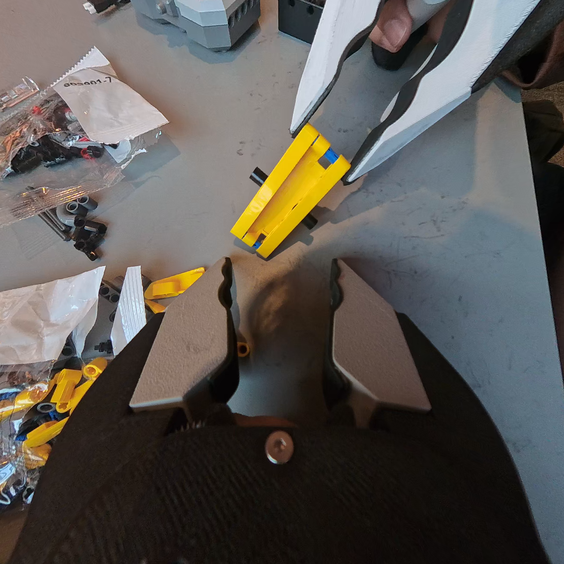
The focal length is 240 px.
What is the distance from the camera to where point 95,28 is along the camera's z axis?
0.659ft

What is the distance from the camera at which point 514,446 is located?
0.129 metres

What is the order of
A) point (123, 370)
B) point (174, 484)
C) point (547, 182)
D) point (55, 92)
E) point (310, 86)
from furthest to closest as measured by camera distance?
point (547, 182)
point (55, 92)
point (310, 86)
point (123, 370)
point (174, 484)

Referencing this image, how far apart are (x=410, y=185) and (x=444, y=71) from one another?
2.75 inches

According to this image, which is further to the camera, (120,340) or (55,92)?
(55,92)

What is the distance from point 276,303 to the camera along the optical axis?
148 mm

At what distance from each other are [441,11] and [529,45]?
87 mm

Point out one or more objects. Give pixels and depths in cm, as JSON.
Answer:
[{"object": "grey electronic block", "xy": [201, 18], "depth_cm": 16.8}, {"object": "scuffed grey table", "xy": [427, 274], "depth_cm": 15.2}]

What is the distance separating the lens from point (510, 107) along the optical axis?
18.2cm

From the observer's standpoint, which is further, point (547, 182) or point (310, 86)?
point (547, 182)

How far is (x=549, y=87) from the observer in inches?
40.30

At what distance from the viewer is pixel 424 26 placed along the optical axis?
0.175 metres

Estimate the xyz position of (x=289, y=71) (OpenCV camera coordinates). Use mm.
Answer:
(6, -169, 191)

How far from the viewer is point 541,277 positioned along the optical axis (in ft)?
0.495

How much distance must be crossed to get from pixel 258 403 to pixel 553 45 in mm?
307

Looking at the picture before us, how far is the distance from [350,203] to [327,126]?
0.066 m

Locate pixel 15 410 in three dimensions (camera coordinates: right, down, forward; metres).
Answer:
(-0.129, 0.062, 0.114)

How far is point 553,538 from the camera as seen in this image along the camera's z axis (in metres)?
0.119
